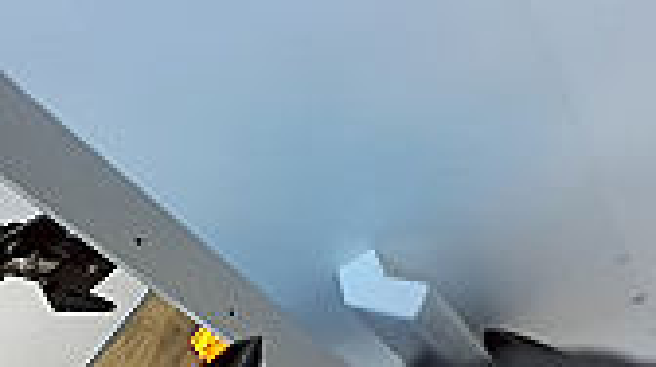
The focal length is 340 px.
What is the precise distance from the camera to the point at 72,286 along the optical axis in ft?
1.282

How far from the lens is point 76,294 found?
1.282 ft
